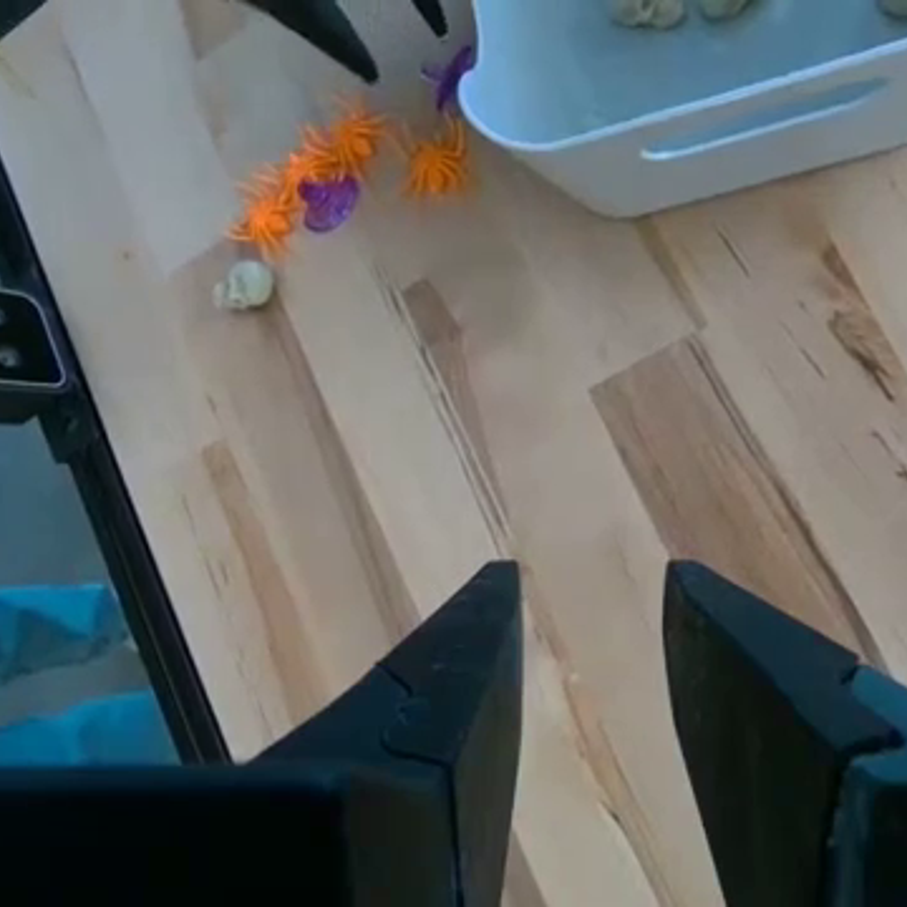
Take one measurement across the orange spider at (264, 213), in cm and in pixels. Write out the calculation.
Physical size ≈ 2.9 cm
Opposite edges: (256, 244), (276, 171)
Apparent size = √((276 − 256)² + (244 − 171)²) = 76 px
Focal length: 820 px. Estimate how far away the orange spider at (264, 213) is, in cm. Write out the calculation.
Distance from the camera = focal length × physical size ÷ apparent size = 820 × 2.9 ÷ 76 = 31.3 cm
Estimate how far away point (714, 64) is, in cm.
25.8
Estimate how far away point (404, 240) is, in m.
0.29
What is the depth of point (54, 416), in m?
0.33
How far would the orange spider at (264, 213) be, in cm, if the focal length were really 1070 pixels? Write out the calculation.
Distance from the camera = focal length × physical size ÷ apparent size = 1070 × 2.9 ÷ 76 = 40.8 cm
